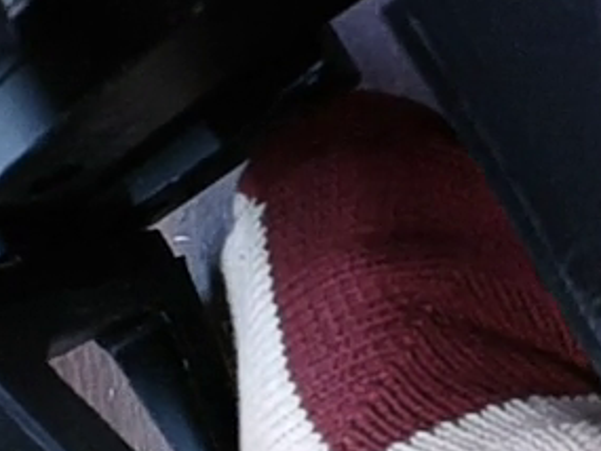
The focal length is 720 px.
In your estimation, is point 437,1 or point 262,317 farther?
point 262,317

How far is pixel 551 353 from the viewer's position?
8.7 centimetres

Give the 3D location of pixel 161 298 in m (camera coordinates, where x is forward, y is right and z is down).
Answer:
(0.128, -0.025, 0.013)

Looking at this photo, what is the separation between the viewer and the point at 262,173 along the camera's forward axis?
113mm

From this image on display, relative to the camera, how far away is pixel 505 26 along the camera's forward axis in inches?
2.34

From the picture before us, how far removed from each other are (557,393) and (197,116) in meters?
0.067

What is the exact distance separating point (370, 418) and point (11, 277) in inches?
2.19

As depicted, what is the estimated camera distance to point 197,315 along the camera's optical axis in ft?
0.438

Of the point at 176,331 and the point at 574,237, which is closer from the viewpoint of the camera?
the point at 574,237

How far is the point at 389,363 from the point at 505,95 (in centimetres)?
3.6

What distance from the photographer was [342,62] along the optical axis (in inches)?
4.52

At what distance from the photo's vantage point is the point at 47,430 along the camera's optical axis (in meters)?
0.087

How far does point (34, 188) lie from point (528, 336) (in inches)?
2.53

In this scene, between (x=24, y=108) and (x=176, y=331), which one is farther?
(x=176, y=331)

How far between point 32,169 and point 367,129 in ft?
0.175

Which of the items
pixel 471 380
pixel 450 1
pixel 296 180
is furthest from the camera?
pixel 296 180

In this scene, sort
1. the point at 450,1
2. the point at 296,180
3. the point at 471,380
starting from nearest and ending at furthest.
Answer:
the point at 450,1
the point at 471,380
the point at 296,180

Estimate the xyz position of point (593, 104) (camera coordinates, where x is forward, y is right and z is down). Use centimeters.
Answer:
(6.1, 2.7, -1.1)

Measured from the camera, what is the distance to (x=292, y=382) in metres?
0.087

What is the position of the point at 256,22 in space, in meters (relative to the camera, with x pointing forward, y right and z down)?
(0.073, -0.005, -0.021)

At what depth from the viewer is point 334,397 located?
0.272 feet

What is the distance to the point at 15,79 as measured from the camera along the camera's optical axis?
0.072 metres
